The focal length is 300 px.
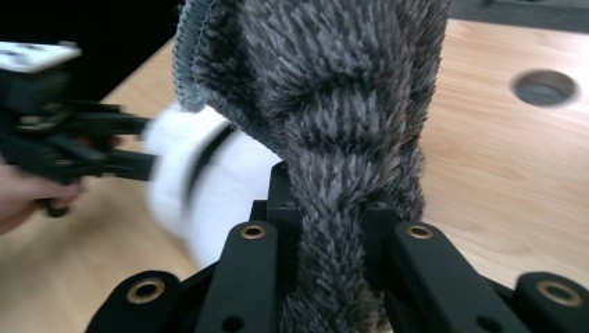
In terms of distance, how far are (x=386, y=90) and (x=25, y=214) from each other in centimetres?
34.1

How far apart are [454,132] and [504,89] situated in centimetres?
7.2

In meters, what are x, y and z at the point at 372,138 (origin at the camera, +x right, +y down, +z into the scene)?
(0.020, -0.007, 0.076)

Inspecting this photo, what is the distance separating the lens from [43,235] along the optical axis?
367 millimetres

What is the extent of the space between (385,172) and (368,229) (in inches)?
0.65

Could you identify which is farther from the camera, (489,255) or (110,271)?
(110,271)

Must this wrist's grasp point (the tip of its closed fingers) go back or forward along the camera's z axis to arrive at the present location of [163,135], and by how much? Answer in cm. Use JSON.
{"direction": "forward", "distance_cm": 13.7}

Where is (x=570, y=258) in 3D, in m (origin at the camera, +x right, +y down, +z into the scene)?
(0.190, 0.064, 0.207)

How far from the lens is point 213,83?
90 millimetres

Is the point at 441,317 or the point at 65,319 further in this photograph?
the point at 65,319

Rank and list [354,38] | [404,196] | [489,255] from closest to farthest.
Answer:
[354,38] < [404,196] < [489,255]

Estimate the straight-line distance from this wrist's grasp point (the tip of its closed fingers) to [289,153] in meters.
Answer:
0.034

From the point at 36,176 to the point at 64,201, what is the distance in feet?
0.134

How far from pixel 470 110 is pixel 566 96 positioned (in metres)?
0.079

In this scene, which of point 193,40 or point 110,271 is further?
point 110,271

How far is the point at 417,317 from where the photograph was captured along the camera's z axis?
0.062 meters

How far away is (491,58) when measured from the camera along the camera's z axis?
321 mm

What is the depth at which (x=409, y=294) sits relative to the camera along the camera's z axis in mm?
65

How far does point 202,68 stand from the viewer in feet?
0.290

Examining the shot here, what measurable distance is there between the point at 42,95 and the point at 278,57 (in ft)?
0.758

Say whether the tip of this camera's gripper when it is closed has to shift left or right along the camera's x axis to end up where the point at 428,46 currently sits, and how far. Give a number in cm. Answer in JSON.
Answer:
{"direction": "right", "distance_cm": 3.2}

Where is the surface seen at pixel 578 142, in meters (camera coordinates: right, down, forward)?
(0.235, -0.020, 0.248)

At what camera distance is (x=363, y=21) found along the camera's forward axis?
6.9cm

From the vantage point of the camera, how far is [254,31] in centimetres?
7.4

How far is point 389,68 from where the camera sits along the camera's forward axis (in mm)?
72

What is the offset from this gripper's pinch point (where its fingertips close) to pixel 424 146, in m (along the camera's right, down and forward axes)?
(0.115, -0.025, 0.174)

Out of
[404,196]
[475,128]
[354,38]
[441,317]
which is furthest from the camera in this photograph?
[475,128]
